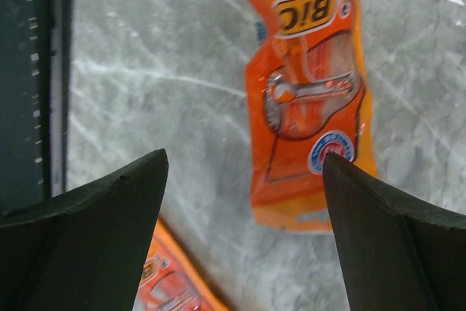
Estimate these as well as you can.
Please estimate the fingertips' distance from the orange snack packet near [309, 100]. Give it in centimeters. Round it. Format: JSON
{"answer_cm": 4}
